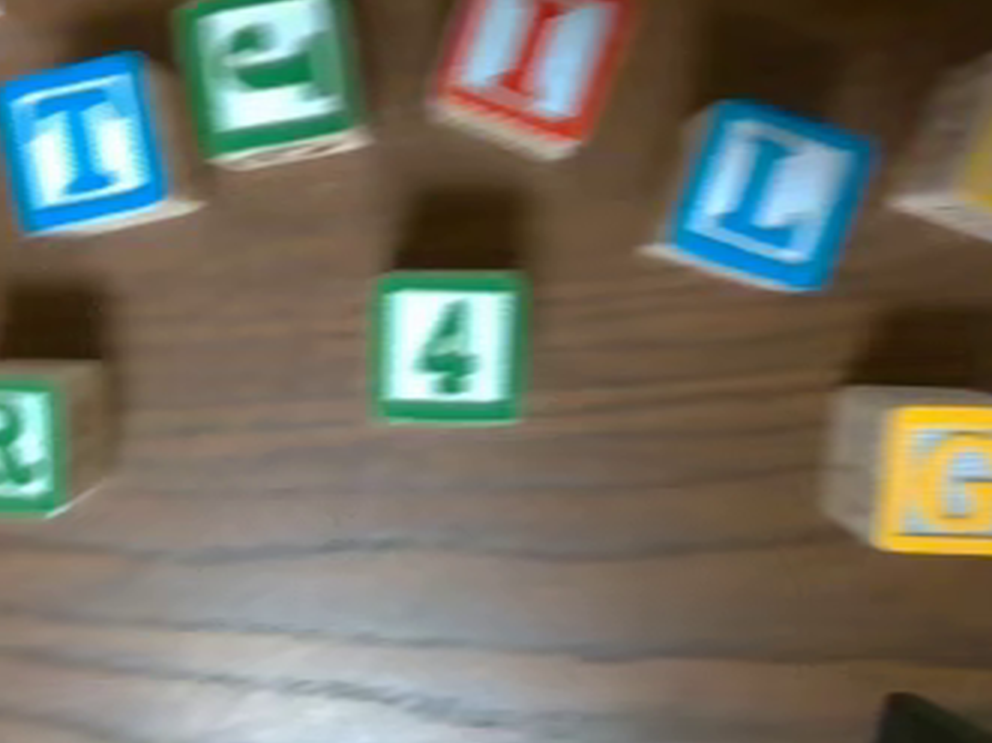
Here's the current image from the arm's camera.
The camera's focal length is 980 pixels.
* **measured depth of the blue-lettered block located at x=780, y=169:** 7.2 inches
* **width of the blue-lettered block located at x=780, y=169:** 1.3 inches
